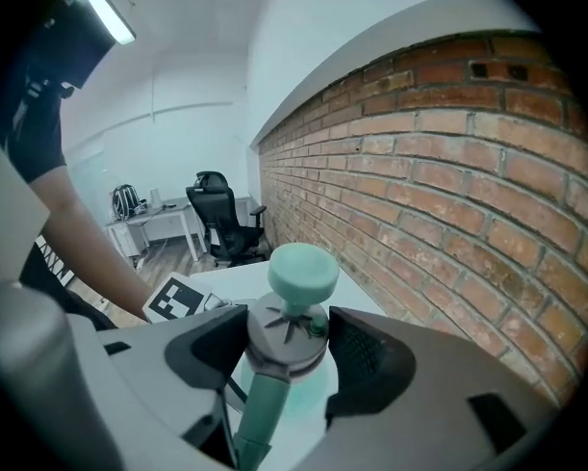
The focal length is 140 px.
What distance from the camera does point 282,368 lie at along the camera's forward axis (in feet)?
0.245

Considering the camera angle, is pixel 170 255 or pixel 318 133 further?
pixel 170 255

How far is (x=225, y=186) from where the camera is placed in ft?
3.258

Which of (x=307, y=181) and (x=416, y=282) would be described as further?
(x=307, y=181)

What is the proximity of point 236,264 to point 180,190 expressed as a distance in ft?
5.120

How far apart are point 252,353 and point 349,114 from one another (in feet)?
2.030

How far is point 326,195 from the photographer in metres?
0.613

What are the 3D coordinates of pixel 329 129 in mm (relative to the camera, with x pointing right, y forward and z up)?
(146, 507, 428)

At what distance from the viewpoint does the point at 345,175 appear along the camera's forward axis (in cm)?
48.8

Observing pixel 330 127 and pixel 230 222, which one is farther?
pixel 230 222

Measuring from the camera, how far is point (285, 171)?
3.461 ft

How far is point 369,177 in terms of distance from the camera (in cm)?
39.3

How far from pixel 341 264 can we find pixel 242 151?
2.219 metres

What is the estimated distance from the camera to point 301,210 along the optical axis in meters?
0.880

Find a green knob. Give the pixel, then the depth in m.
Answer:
(302, 269), 0.066 m

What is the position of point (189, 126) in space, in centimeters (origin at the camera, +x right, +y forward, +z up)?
(-148.9, 151.7, 157.8)

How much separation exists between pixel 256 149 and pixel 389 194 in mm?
2204

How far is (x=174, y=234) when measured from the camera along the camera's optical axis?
77.76 inches
